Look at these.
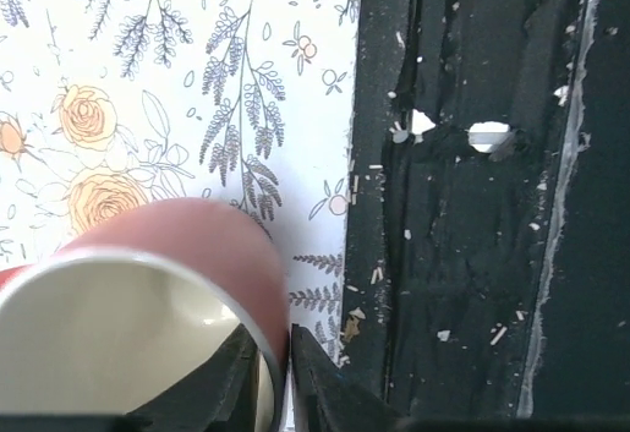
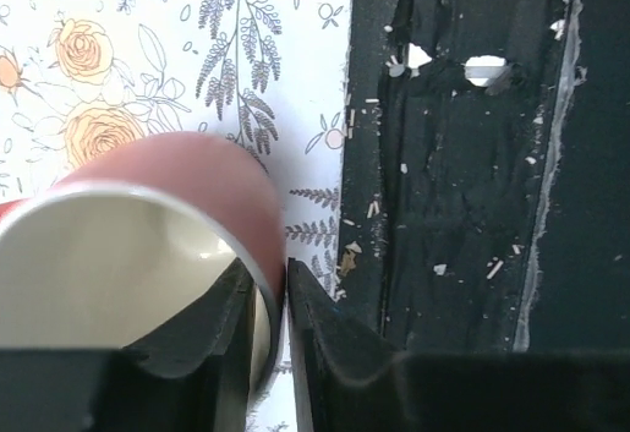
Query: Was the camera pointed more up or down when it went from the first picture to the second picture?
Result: Down
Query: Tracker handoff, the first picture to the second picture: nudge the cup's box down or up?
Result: Up
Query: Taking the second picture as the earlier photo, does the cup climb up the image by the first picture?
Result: No
